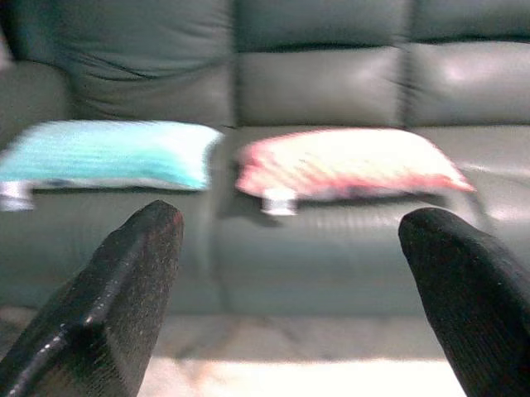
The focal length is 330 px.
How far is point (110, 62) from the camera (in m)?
0.943
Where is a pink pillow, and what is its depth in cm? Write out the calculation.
Location: (325, 165)
Edges: (242, 169), (447, 157)
Size in pixels = sqrt((447 - 242)**2 + (169 - 157)**2) = 205 px
True size ~ 41.3 cm
Distance = focal length * true size / size in pixels = 330 * 41.3 / 205 = 66.5 cm
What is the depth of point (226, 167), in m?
0.806
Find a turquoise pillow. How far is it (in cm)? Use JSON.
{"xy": [162, 155], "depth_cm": 68.3}
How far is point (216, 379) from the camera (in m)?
0.818
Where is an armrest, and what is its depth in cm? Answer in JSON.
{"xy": [34, 88], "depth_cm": 92.6}
